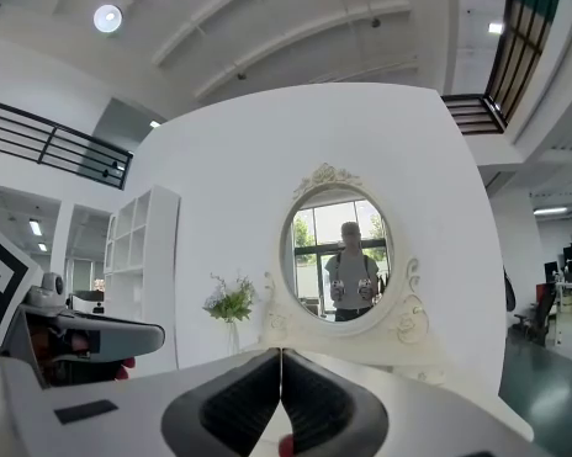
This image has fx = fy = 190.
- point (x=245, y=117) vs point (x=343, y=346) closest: Point (x=343, y=346)
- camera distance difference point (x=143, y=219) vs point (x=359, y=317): 63 centimetres
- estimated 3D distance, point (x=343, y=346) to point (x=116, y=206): 302 centimetres
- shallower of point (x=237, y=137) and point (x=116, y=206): Point (x=237, y=137)
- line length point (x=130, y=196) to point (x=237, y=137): 163 centimetres
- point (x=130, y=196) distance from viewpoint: 180 centimetres
